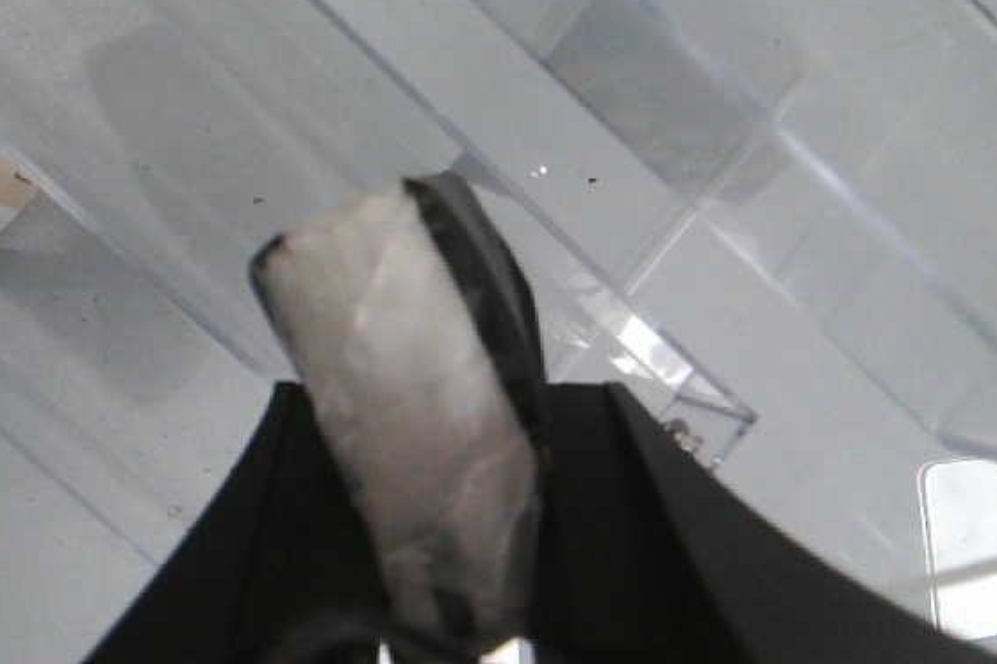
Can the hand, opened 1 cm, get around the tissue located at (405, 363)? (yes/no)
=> no
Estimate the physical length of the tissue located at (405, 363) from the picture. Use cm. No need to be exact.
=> approximately 5 cm
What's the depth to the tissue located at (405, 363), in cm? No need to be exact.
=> approximately 9 cm
